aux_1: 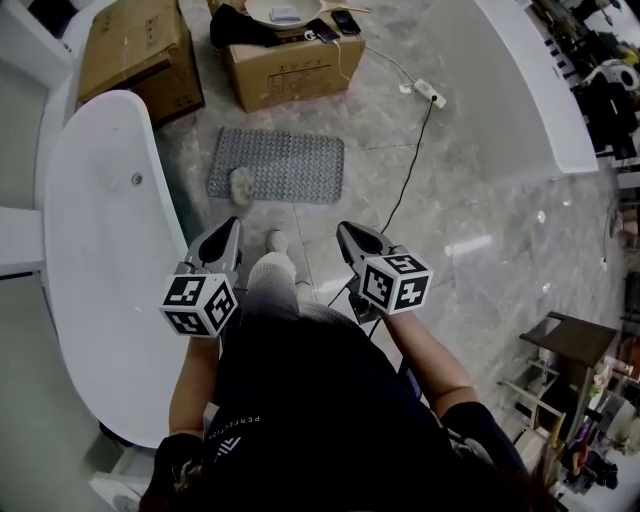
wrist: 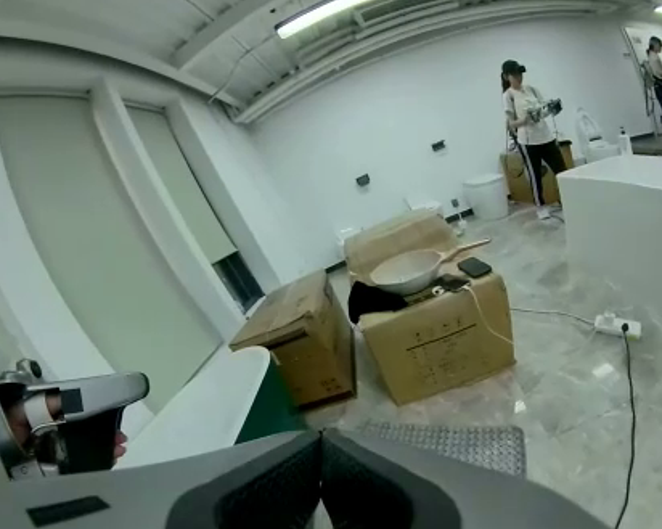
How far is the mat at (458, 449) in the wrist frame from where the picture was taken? Approx. 64 cm
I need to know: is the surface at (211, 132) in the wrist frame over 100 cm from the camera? Yes
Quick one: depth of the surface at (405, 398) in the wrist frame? Approx. 93 cm
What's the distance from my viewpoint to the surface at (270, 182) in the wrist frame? Approx. 328 cm
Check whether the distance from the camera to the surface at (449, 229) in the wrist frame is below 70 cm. No
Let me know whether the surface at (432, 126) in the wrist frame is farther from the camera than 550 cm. No
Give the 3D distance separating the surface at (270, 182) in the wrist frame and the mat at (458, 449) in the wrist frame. Approx. 343 cm
